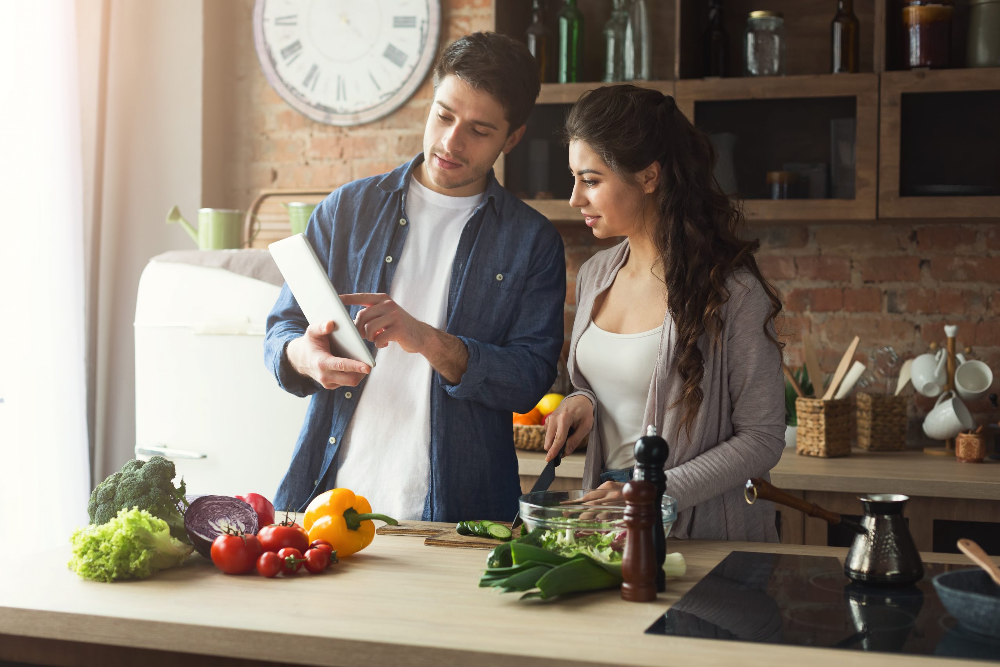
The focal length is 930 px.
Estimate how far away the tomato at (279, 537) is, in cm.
133.8
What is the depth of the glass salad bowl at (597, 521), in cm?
135.8
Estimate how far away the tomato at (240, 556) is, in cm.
131.2
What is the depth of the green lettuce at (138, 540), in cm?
127.1
